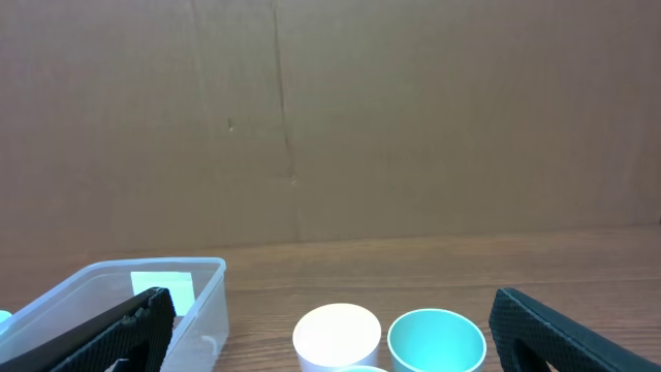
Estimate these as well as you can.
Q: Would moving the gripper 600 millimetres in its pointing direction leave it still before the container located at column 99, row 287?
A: no
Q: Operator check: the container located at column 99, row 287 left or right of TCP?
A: left
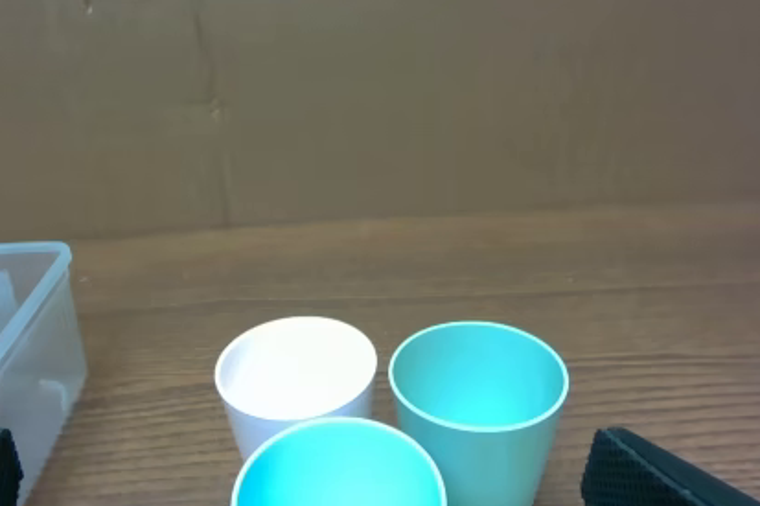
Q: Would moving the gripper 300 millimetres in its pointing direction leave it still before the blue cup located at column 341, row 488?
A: no
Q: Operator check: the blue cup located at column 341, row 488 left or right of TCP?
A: right
